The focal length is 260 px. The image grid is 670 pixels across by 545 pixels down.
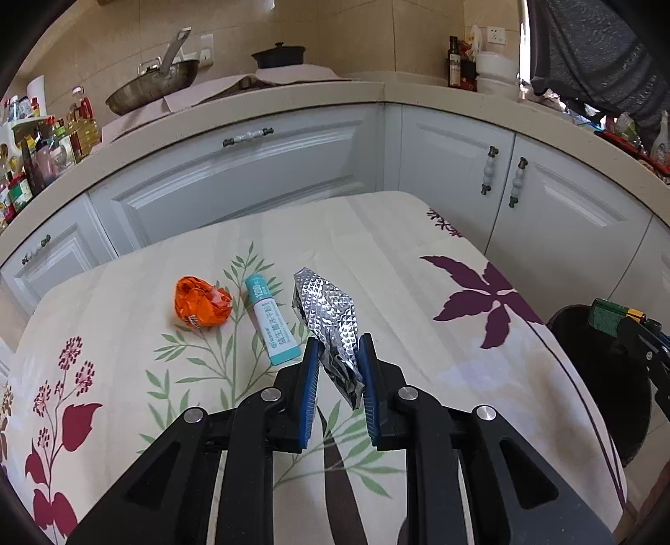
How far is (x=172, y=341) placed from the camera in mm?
191

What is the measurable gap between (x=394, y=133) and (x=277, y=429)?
30.79 inches

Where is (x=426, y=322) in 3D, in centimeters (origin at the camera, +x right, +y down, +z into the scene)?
(7.1, 3.3, 19.6)

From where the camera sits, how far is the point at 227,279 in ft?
0.810

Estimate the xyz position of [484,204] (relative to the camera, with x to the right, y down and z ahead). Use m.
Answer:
(0.350, -0.185, 0.528)

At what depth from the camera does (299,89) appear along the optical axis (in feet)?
1.514

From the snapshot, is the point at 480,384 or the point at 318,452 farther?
the point at 480,384

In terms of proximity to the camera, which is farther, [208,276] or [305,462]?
[208,276]

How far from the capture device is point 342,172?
0.694m

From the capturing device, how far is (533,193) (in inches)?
15.86

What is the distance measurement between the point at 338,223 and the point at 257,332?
171mm

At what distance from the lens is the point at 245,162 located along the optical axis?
522mm

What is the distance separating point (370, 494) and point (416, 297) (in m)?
0.161

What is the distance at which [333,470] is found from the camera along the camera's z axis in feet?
0.397

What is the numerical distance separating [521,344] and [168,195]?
64.8 cm

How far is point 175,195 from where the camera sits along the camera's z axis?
46.5cm

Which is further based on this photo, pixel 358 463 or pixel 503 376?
pixel 503 376

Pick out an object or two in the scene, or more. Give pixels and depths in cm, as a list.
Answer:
- floral tablecloth (398, 260): 25.4 cm
- scrunched orange wrapper (201, 303): 18.7 cm
- crumpled silver foil wrapper (329, 310): 12.6 cm
